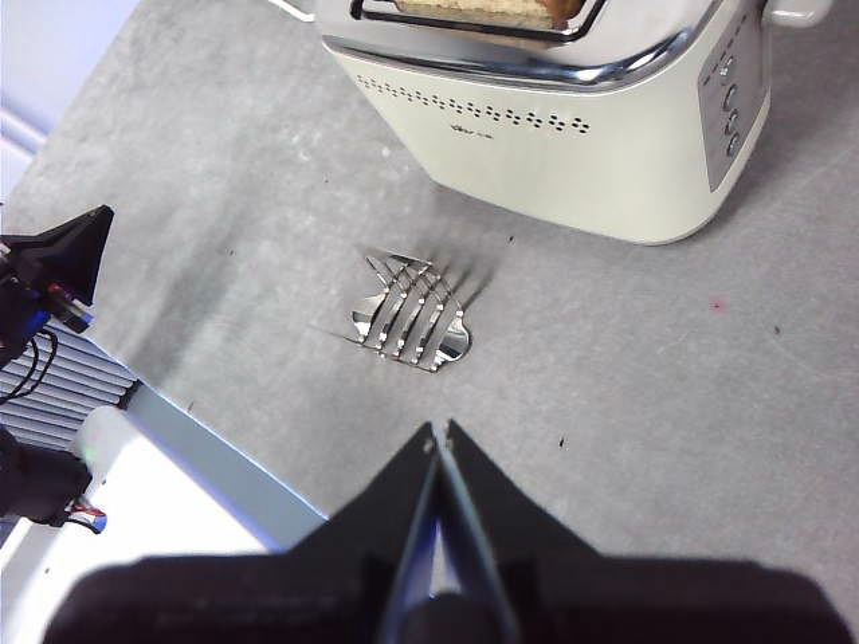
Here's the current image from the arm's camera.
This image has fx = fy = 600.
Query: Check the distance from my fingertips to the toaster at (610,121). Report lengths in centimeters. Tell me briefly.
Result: Close to 23.0 centimeters.
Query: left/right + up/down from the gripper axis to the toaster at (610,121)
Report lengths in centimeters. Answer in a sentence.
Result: It's 8.2 centimeters to the right and 5.5 centimeters up in the gripper's frame.
